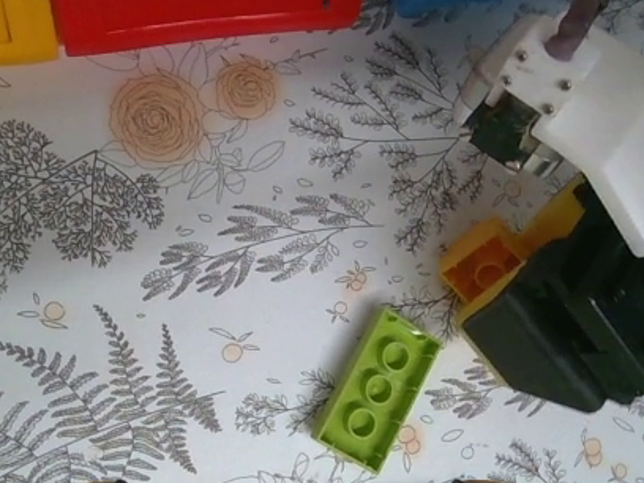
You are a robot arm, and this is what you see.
> I need to know which of the spot at pixel [294, 133] and the spot at pixel [537, 385] is farther from the camera.
the spot at pixel [294, 133]
> Figure out whether the spot at pixel [251, 469] or the spot at pixel [581, 243] is nearer the camera.
the spot at pixel [581, 243]
> What distance is the spot at pixel [319, 460] from the camera at, in centimeters?
25.9 cm
> The spot at pixel [283, 381] is how far from the camera, in centimeters?
26.0 cm
> Could you estimate how far the spot at pixel [67, 382] is from the camera, in centimeters?
23.2 cm
